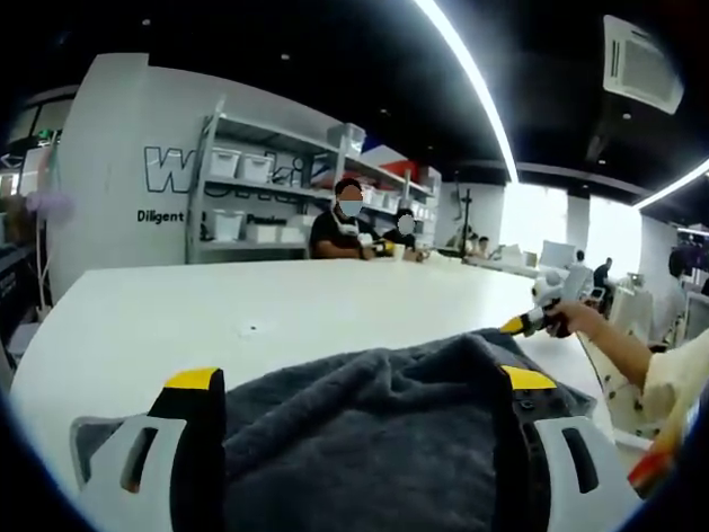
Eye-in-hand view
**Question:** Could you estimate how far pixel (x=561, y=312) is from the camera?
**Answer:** 34.6 cm

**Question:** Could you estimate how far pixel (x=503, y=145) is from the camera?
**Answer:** 295.5 cm

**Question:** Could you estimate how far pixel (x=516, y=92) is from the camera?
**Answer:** 196.0 cm

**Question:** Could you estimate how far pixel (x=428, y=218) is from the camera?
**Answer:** 490.8 cm

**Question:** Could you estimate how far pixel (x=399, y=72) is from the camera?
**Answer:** 210.7 cm

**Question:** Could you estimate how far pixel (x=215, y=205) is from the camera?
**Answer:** 221.9 cm

